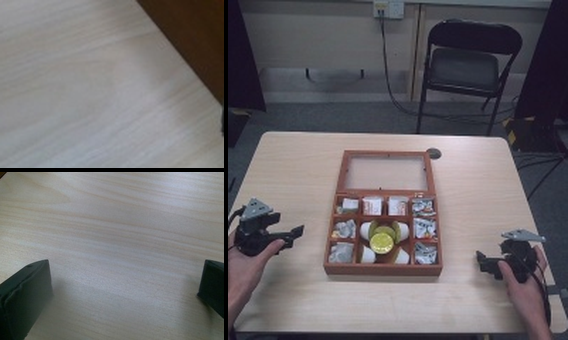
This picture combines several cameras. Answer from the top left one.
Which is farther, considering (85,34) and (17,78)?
(85,34)

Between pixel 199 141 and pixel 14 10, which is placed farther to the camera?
pixel 14 10

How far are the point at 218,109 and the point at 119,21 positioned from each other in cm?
7.2

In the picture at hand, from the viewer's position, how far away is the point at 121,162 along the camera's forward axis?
0.174 metres

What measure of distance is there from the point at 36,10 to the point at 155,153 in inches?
4.06

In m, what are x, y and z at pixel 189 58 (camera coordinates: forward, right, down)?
(0.204, 0.041, -0.014)

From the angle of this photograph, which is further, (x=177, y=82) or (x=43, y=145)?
(x=177, y=82)

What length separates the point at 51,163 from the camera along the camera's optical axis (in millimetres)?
167

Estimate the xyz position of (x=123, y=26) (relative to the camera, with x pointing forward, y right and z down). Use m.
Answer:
(0.214, 0.006, -0.034)

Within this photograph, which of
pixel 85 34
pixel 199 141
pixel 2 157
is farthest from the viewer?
pixel 85 34

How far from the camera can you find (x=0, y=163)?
6.43 inches

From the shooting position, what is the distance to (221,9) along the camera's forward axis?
0.168 meters

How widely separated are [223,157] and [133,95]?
50 millimetres

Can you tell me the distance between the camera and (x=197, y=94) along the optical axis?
199 millimetres

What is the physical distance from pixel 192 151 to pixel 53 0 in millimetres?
114

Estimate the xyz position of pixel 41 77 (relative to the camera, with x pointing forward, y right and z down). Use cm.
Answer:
(18.8, -3.7, -0.4)

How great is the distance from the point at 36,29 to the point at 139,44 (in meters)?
0.059

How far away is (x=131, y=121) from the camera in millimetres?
185

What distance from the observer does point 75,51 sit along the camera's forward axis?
200 mm

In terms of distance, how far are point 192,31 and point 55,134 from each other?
86 millimetres

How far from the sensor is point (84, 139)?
0.176m

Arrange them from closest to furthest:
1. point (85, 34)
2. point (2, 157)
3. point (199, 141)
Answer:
point (2, 157)
point (199, 141)
point (85, 34)

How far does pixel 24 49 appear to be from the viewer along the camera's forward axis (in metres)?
0.195
